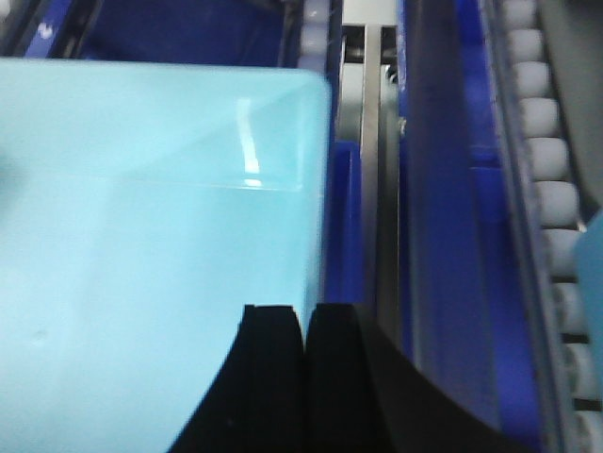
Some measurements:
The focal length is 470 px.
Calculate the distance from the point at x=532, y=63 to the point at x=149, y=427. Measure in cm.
Just about 39.4 cm.
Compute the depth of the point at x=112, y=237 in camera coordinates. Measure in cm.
The camera is 28.6 cm from the point at x=112, y=237.
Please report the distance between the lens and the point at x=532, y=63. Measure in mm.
I'd estimate 399 mm.
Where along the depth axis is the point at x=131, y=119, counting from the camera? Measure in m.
It's 0.262 m away.
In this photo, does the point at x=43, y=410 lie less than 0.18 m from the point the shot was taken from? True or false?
False
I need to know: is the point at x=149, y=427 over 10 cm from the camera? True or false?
True
